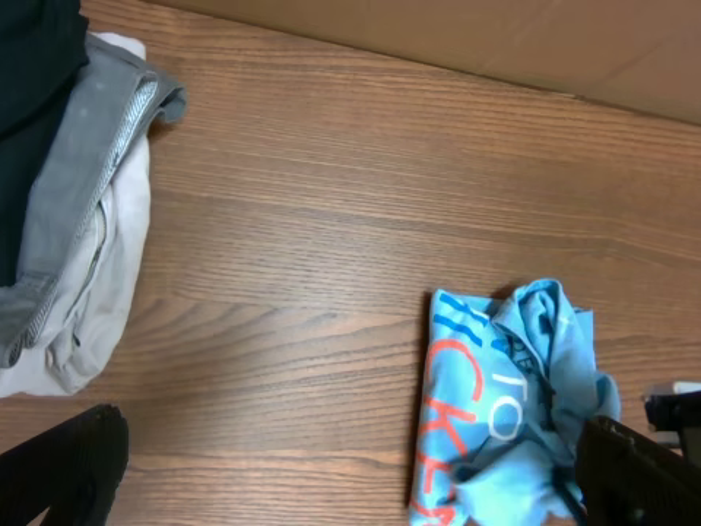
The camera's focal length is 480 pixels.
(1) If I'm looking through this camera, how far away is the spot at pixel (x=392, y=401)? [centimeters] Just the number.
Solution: 43.2
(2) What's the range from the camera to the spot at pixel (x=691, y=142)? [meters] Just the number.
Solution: 0.570
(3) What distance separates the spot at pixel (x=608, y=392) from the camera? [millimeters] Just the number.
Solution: 425
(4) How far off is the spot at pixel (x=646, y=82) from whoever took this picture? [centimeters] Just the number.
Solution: 49.8
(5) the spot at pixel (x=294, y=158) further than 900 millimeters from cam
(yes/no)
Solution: no
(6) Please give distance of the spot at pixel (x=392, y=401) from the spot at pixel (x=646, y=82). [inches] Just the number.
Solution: 16.8
